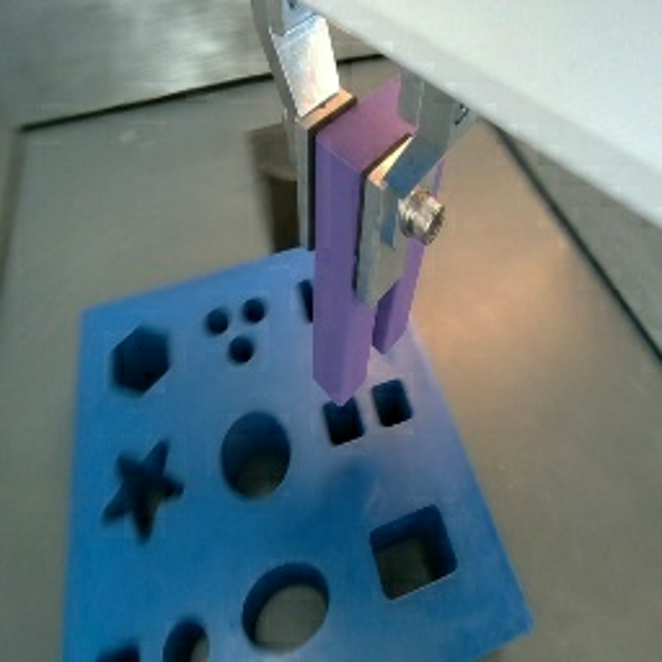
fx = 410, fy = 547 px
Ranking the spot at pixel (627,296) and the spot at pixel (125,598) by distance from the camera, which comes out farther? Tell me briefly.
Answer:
Farther: the spot at pixel (627,296)
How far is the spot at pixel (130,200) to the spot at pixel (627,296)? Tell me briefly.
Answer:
I'd say 475 millimeters.
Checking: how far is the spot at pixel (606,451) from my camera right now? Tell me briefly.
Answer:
I'd say 296 millimeters.
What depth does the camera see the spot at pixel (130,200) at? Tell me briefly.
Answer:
The camera is 412 millimeters from the spot at pixel (130,200).
